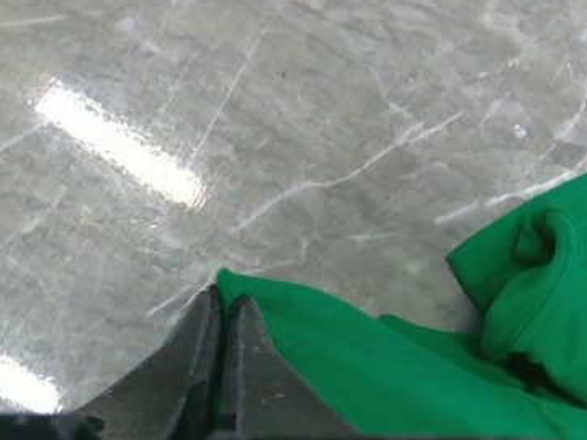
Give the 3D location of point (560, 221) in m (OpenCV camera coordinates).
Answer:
(0.126, 0.001, 0.309)

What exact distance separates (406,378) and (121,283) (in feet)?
0.438

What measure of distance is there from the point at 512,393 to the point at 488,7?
0.193m

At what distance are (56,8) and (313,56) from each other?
0.122 m

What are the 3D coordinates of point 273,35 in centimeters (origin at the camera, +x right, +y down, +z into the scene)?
(-1.0, -8.9, 31.0)

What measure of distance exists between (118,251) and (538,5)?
0.250 meters

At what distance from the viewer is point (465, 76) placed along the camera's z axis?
1.094 ft

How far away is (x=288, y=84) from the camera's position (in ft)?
1.021

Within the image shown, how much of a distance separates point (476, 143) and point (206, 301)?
0.767 feet

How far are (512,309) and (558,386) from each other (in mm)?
46

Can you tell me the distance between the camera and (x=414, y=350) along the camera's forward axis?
287 millimetres

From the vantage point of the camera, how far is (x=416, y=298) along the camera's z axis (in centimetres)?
32.4

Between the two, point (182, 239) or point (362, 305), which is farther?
point (362, 305)

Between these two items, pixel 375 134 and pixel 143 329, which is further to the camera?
pixel 375 134

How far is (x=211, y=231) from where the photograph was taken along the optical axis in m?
0.300

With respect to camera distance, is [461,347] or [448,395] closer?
[448,395]

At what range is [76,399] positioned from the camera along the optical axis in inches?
11.15

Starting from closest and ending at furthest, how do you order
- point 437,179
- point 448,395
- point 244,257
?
1. point 448,395
2. point 244,257
3. point 437,179

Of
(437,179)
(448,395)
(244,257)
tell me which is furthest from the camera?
(437,179)

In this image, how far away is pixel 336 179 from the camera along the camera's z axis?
0.316 metres

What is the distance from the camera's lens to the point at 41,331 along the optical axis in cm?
28.1

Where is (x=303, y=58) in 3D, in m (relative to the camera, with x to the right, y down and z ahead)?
(0.004, -0.078, 0.313)

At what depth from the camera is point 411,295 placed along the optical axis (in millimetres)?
323
